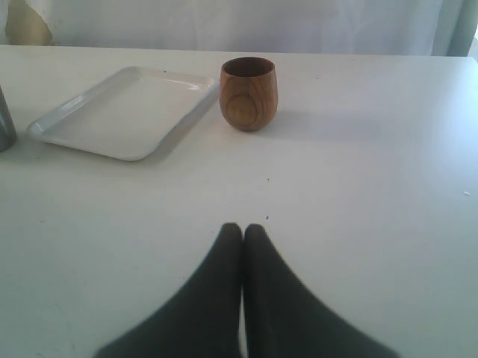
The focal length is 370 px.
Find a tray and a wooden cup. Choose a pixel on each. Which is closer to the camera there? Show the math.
Tray: pixel (119, 112), depth ~ 54.1 cm
Wooden cup: pixel (248, 93), depth ~ 44.3 cm
Depths: 44.3 < 54.1
Closer: wooden cup
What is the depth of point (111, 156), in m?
0.437
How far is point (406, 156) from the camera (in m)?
0.422
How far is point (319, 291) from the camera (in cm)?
28.3
